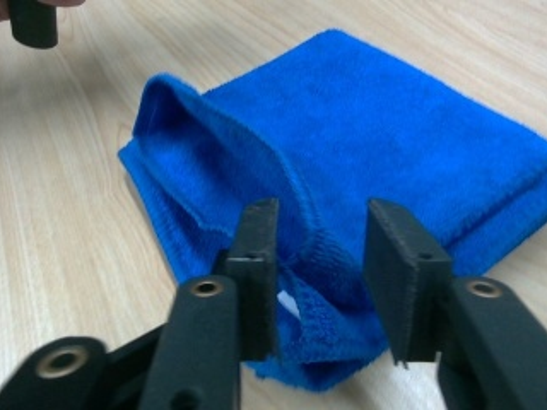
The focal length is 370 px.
Prompt: What's the distance to the raised cloth at column 356, row 161 from the camera position?
Response: 0.16 m.

Prompt: closer to camera: point column 110, row 79 or point column 404, row 139?
Response: Point column 404, row 139.

Prompt: How far off is point column 452, row 200 from whoever took this picture?
Response: 0.13 m.

Prompt: What's the distance to point column 421, row 328 from the camera position?
Response: 0.07 m.

Prompt: Based on this photo, what's the distance between the raised cloth at column 356, row 161 and point column 447, row 390?
Response: 0.11 m.

Prompt: Range to point column 447, row 390?
Response: 0.07 m.

